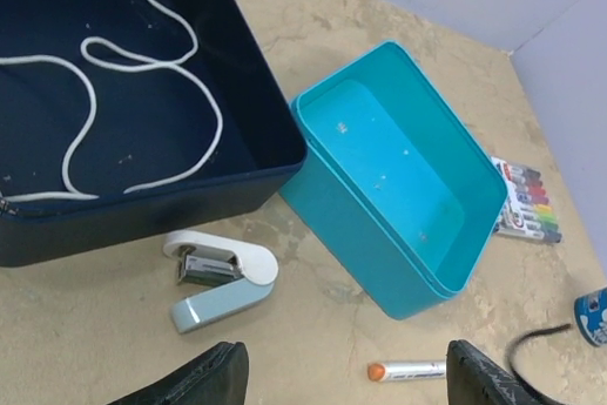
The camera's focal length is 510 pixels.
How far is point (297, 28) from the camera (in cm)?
46.5
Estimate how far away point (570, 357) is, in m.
0.562
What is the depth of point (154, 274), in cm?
29.0
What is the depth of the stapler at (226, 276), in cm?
29.6
